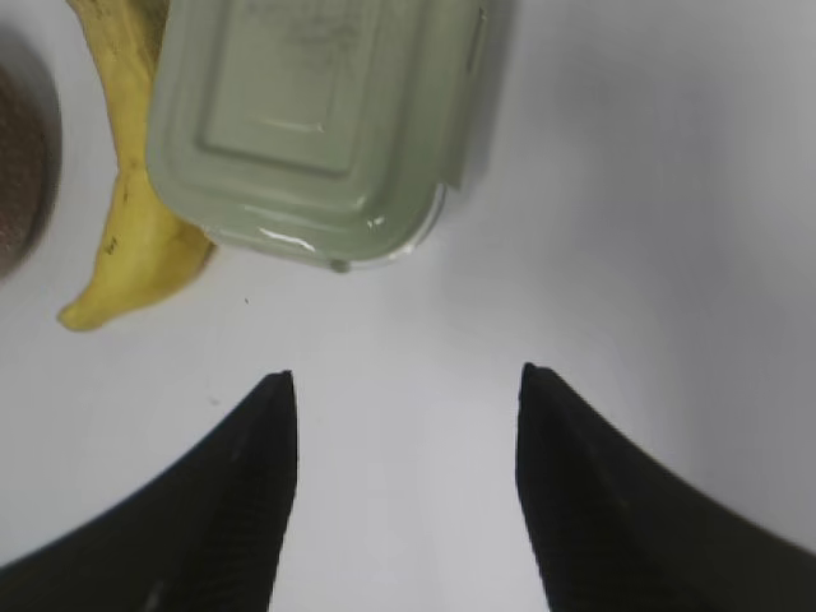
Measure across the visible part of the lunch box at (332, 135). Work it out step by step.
Physical size: about 10.6 cm
Edge pixels: (148, 135), (468, 135)
Size in the image = 468 - 148 = 320 px
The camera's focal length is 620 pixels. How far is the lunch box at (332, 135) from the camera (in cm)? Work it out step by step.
Depth = focal length * physical size / size in the image = 620 * 10.6 / 320 = 20.5 cm
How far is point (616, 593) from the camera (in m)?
0.071
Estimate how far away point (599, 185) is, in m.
0.223
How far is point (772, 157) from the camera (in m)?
0.208
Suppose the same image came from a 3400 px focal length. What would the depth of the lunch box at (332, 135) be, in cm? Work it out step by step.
Depth = focal length * physical size / size in the image = 3400 * 10.6 / 320 = 112.6 cm
